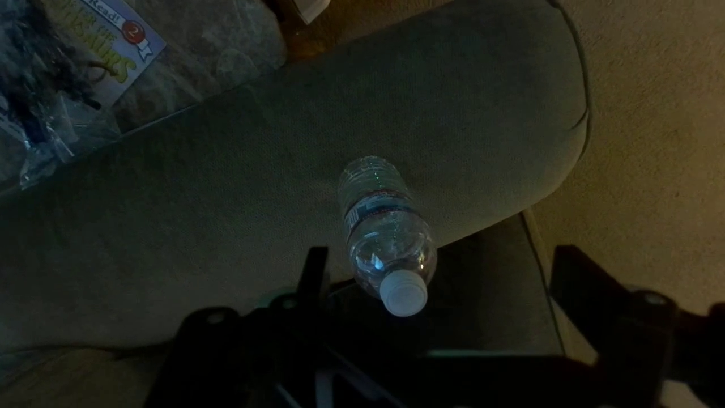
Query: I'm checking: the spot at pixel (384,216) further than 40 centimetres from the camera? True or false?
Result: False.
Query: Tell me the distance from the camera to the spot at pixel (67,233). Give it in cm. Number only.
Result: 44.5
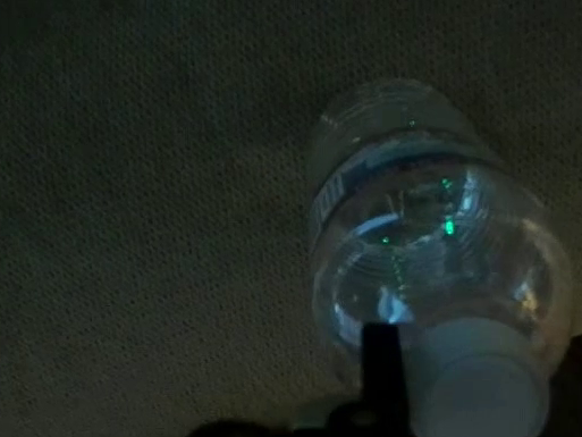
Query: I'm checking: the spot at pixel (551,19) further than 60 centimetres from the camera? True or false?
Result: False.
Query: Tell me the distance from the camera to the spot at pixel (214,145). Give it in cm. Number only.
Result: 35.2
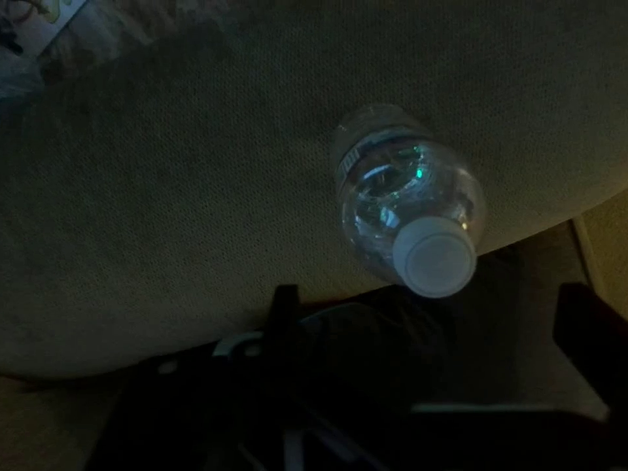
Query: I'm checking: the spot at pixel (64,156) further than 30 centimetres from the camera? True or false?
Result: True.
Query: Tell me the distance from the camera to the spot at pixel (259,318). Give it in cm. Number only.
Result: 46.0
